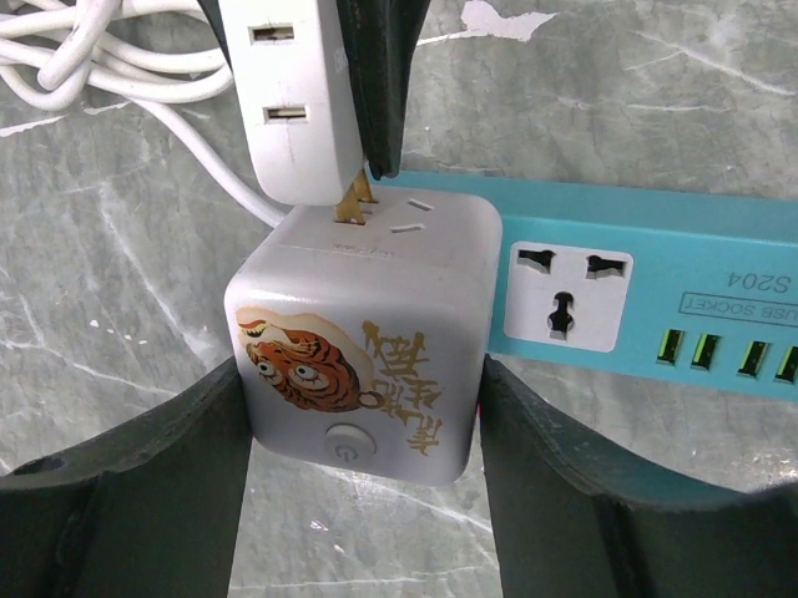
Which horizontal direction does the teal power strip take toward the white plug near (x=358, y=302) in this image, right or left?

left

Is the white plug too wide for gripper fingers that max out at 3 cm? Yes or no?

Yes

